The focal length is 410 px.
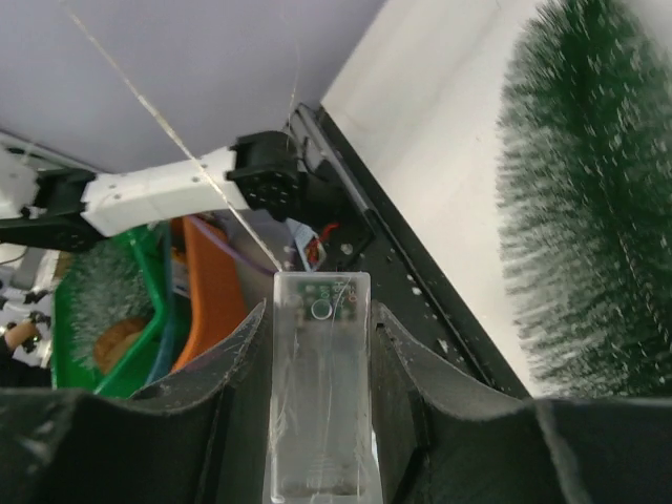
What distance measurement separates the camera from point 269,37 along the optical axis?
681 millimetres

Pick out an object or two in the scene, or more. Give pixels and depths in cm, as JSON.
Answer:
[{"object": "battery box", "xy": [320, 420], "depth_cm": 14.3}]

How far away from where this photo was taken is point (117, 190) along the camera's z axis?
0.483m

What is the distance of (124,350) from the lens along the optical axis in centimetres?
57.8

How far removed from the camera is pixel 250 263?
27.14 inches

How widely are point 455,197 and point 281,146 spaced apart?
0.674ft

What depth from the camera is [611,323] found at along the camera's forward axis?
26.3 centimetres

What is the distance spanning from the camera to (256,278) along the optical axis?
0.670 m

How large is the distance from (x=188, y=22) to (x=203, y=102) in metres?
0.126

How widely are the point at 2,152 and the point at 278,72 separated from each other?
0.434 m

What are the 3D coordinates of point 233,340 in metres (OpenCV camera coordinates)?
(-0.026, 0.022, 0.104)

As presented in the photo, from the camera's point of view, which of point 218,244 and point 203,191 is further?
point 218,244

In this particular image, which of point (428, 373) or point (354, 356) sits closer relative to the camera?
point (428, 373)

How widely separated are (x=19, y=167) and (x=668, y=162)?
621 millimetres

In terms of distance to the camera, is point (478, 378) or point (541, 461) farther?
point (478, 378)

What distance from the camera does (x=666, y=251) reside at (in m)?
0.247

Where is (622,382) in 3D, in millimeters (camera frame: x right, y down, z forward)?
(176, 78, 250)

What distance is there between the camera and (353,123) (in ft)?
1.971
